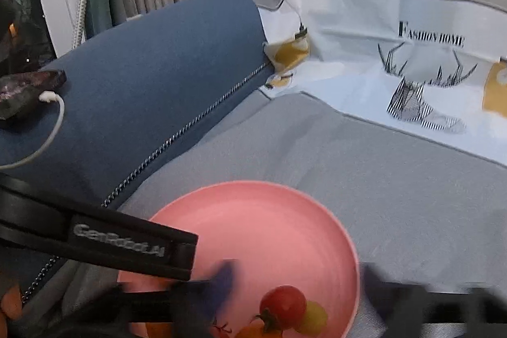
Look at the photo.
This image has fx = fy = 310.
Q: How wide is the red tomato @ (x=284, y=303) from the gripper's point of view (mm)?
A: 29 mm
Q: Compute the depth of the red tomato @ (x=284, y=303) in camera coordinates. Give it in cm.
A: 19.1 cm
